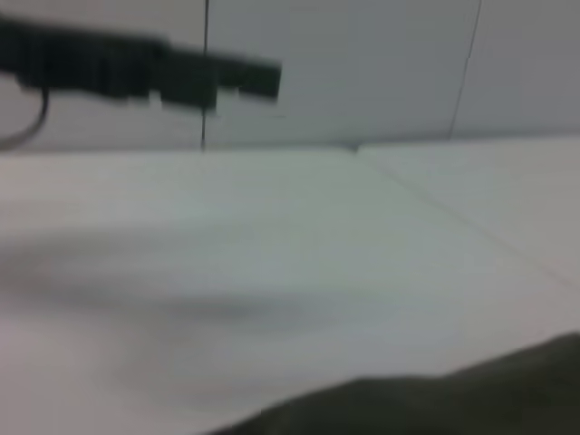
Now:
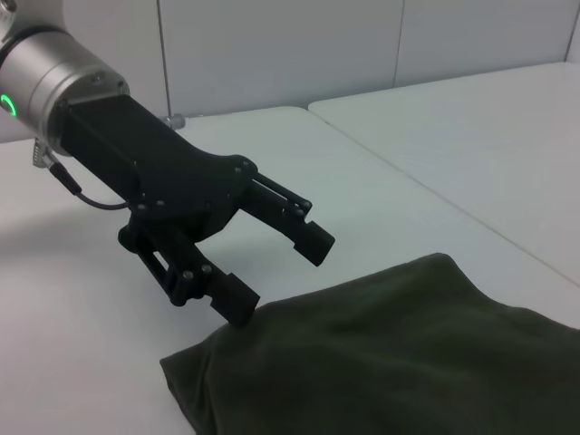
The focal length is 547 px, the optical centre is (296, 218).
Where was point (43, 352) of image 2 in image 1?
[0, 423]
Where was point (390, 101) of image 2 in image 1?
[447, 151]
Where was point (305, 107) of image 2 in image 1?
[353, 148]
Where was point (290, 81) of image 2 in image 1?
[337, 118]
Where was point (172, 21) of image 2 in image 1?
[217, 35]
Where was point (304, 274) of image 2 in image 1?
[368, 344]
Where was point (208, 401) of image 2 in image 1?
out of view
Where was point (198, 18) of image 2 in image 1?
[245, 36]
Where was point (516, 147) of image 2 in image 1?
out of view
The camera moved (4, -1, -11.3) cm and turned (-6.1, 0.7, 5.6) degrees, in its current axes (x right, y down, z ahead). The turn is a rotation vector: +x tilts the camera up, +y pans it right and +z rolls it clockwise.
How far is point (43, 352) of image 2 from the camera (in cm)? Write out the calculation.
In image 1: (0, 423)
Lens distortion: small
Corrected for the turn = (0, 423) rotated by (6.1, -0.7, -5.6) degrees = (20, 387)
Disparity in y = 387 - 352 = 35 px
Pixels from centre = 387 - 218 = 169 px
Depth = (focal length * move down - pixels from centre * move ahead) / disparity = (547 * (-1) - 169 * (-11.3)) / 35 = (-547 - (-1909.7)) / 35 = 1362.7 / 35 = 38.9 cm
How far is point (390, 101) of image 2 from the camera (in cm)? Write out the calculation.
In image 1: (447, 151)
Lens distortion: small
Corrected for the turn = (447, 151) rotated by (6.1, -0.7, -5.6) degrees = (433, 77)
Disparity in x = 433 - 390 = 43 px
Pixels from centre = 433 - 296 = 137 px
Depth = (focal length * move right - pixels from centre * move ahead) / disparity = (547 * 4 - 137 * (-11.3)) / 43 = (2188 - (-1548.1)) / 43 = 3736.1 / 43 = 86.9 cm
